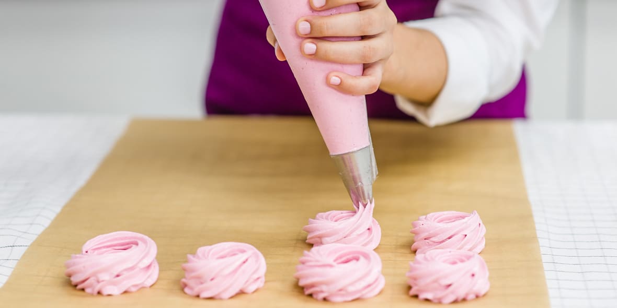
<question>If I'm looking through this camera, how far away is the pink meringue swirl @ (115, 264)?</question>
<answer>Approximately 68.9 cm</answer>
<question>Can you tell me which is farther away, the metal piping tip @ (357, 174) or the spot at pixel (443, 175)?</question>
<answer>The spot at pixel (443, 175)</answer>
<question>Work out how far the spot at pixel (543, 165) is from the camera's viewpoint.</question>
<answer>Approximately 89.1 cm</answer>
